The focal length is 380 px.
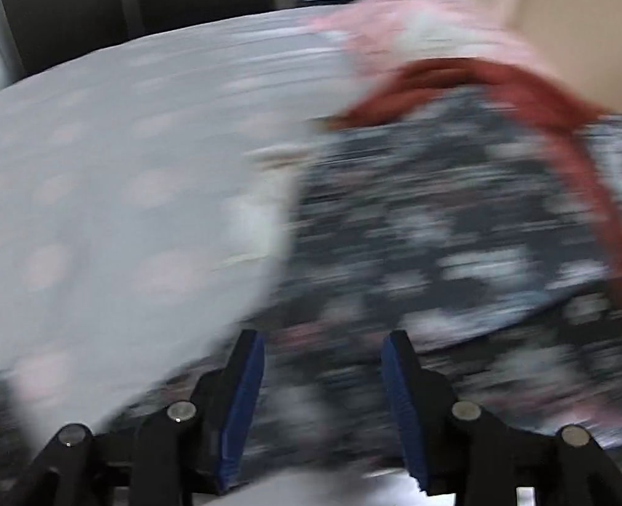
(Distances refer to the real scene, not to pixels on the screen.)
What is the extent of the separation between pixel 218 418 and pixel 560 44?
2.673 ft

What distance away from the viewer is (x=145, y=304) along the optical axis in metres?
0.37

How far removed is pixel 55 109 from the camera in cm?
61.2

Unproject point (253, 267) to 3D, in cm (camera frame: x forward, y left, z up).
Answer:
(40.3, 6.2, -1.6)

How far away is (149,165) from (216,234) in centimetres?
17.6

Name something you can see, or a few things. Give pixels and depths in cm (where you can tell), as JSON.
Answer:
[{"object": "floral trousers", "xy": [512, 255]}, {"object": "rust-red garment", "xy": [562, 112], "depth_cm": 27.0}]

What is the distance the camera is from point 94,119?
578 millimetres

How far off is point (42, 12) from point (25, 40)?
184 mm

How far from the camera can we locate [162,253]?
411mm

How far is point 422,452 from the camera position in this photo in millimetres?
69

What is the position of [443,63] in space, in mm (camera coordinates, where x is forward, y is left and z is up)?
(380, -152, 218)

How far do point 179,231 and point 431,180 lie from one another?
296 mm

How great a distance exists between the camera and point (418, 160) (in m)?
0.29

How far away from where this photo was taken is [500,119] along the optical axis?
0.26 meters

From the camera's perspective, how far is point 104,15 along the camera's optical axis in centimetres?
135.2

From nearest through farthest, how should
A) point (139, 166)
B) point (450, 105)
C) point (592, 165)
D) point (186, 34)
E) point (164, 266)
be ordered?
point (592, 165) < point (450, 105) < point (164, 266) < point (139, 166) < point (186, 34)

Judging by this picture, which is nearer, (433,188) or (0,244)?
(433,188)

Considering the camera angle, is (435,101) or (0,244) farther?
(0,244)
